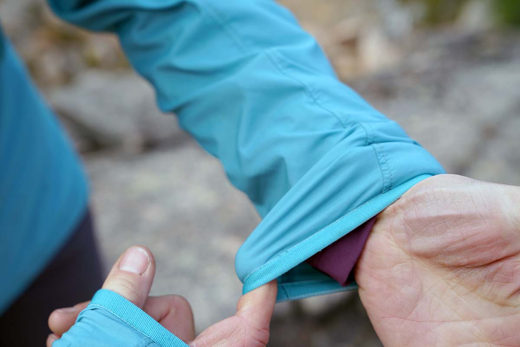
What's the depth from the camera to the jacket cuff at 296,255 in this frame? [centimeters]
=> 35.1
